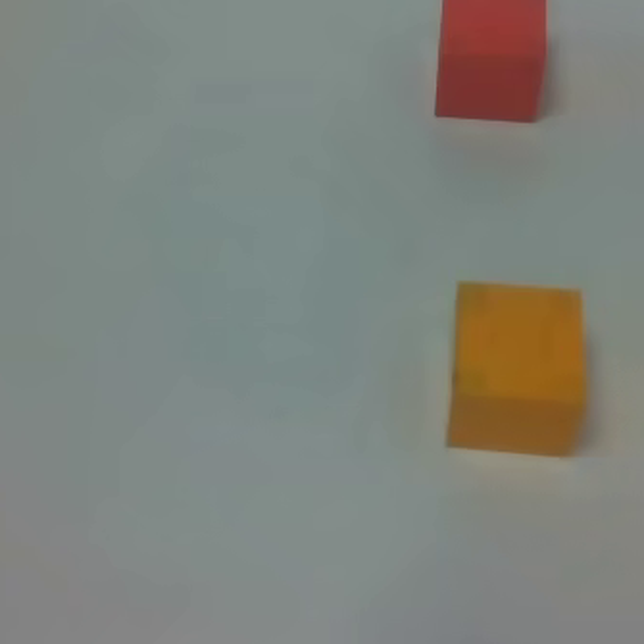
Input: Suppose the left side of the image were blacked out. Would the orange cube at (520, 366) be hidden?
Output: no
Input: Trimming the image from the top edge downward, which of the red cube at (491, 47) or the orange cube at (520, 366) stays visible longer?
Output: the orange cube
